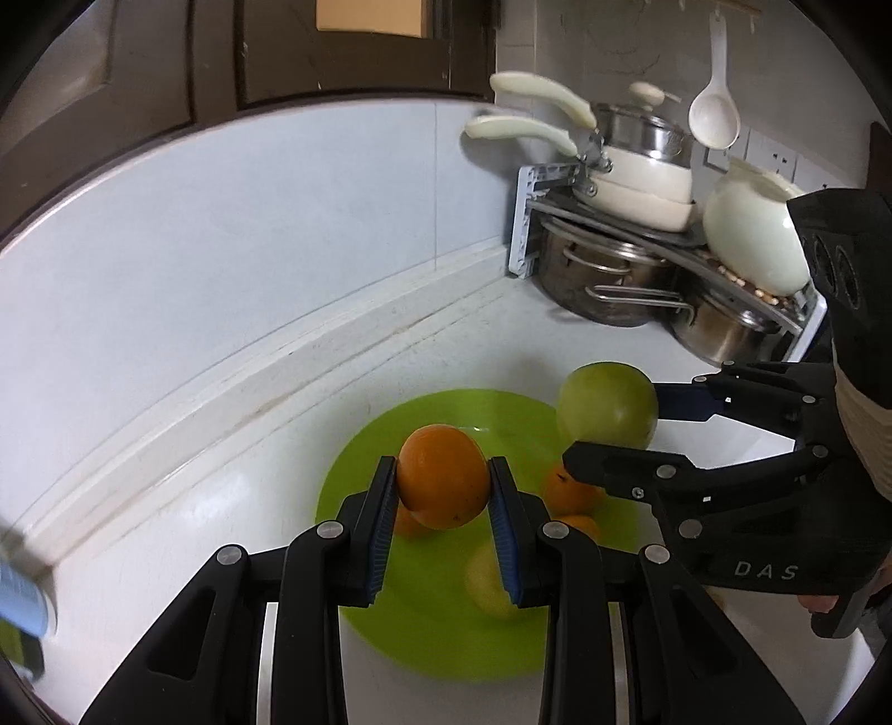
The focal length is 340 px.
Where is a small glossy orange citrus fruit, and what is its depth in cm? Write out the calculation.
Position in the image: (441, 467)
Edges: (432, 425), (452, 527)
Apparent span = √((452 - 432)² + (527 - 425)²) = 104 px
Actual span ≈ 3.4 cm
Distance = focal length × actual span / apparent span = 340 × 3.4 / 104 = 11.1 cm
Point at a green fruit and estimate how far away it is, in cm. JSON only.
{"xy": [605, 401], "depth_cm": 13.0}
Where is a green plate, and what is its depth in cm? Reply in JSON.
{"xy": [422, 620], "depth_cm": 16.5}
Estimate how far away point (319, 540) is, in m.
0.073
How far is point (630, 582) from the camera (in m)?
0.060
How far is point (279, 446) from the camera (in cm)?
26.8
